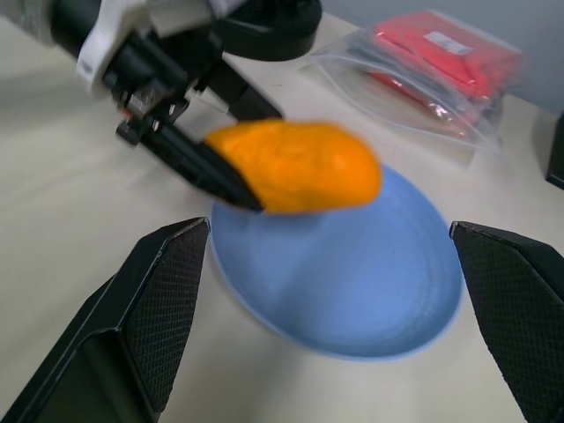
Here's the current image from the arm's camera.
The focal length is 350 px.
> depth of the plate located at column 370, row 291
That's 25.0 centimetres.
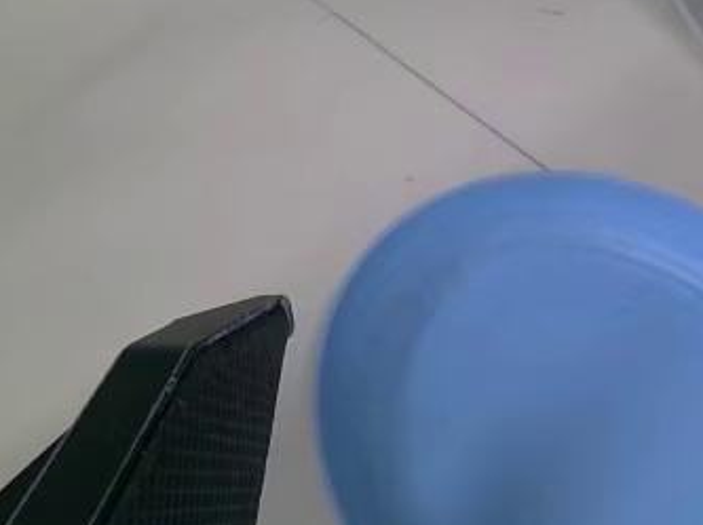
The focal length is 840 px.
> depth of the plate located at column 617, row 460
That's 25.0 centimetres.
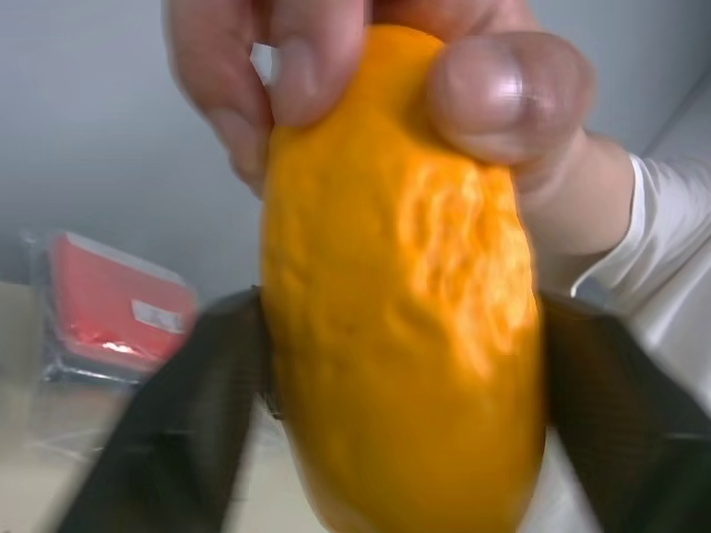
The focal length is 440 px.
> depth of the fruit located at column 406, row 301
That's 6.9 centimetres.
